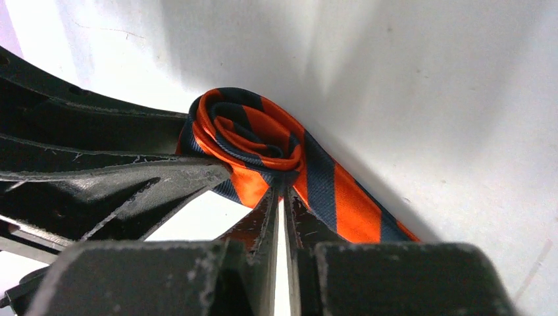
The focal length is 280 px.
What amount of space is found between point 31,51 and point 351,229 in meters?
0.549

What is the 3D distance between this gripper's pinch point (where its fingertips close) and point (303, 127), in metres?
0.037

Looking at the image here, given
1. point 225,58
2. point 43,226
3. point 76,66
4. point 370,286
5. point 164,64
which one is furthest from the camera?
point 76,66

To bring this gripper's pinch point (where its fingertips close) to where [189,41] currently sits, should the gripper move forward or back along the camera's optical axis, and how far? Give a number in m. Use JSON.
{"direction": "forward", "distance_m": 0.043}

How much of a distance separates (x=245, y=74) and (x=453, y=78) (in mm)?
110

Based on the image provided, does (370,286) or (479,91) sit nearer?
(370,286)

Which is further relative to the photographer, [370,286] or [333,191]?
[333,191]

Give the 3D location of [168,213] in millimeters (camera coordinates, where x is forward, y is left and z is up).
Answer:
(156, 63, -31)

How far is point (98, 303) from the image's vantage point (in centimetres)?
3.1

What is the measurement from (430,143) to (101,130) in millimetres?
165

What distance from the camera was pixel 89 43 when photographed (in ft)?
0.962

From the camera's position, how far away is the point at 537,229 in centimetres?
10.4

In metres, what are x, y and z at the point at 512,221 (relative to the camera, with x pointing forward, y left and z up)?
(0.108, -0.089, -0.024)

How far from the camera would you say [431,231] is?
13.0 cm

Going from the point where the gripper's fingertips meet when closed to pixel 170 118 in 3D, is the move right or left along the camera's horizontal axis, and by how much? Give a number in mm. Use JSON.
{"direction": "left", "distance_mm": 63}

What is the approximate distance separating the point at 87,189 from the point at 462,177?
165mm

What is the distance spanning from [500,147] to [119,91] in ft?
1.029

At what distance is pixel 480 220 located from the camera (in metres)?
0.115

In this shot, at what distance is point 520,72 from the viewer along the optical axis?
9.2 centimetres

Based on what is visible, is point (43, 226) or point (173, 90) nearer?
point (43, 226)

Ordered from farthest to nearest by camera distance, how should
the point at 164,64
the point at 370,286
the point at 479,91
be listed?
the point at 164,64 → the point at 479,91 → the point at 370,286

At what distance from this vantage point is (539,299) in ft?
0.366

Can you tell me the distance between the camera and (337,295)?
0.031 meters

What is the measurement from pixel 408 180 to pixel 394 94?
0.130ft

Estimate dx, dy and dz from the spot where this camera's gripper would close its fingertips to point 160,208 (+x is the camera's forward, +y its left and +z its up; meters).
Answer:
(0.005, 0.065, -0.009)

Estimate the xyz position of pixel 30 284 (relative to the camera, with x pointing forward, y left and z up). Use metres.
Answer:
(0.366, 0.327, -0.164)

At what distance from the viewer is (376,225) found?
13.9 centimetres
